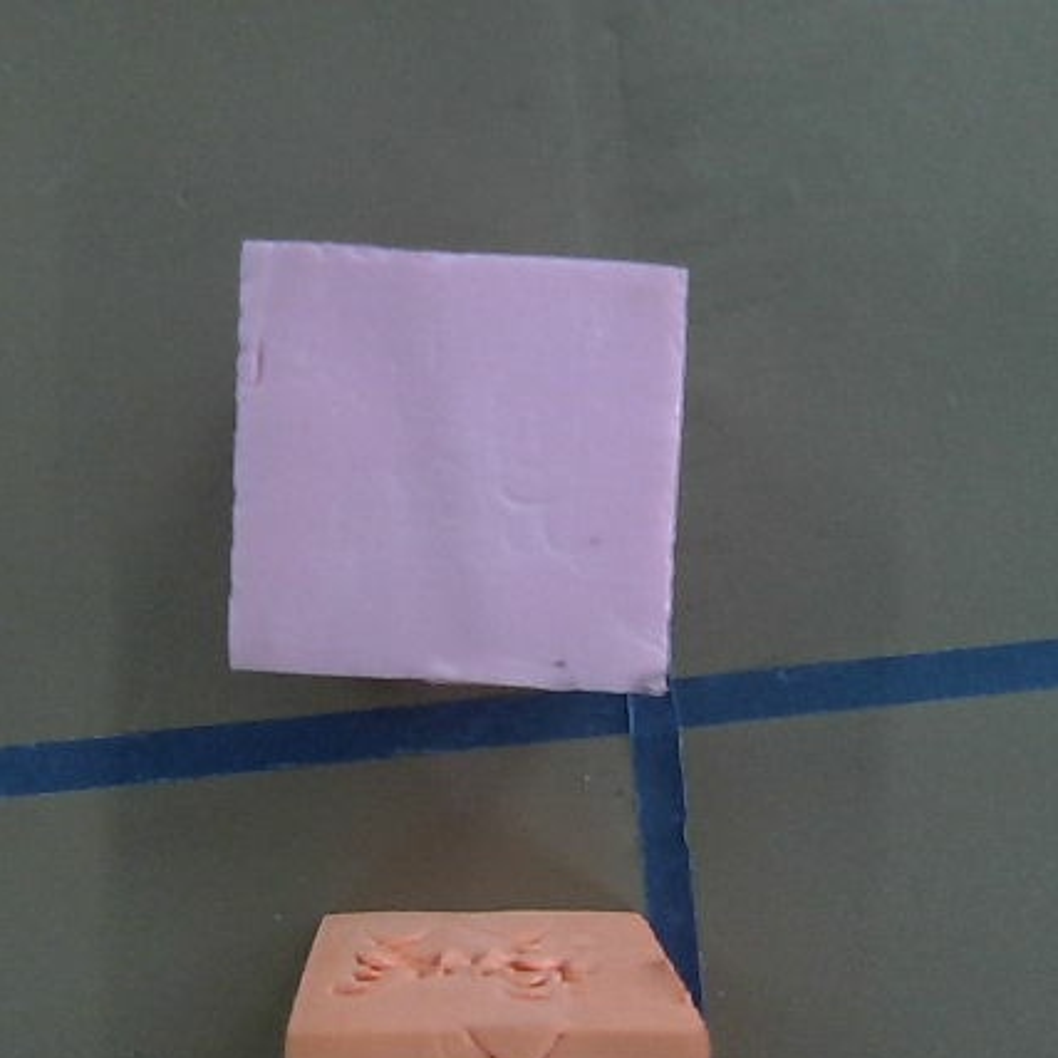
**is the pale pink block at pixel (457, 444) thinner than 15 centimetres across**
yes

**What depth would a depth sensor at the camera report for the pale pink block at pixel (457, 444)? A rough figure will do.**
roughly 16 centimetres

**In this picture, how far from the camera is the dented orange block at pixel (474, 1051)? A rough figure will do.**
roughly 17 centimetres

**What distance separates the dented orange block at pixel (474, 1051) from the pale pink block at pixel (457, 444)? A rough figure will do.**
roughly 9 centimetres

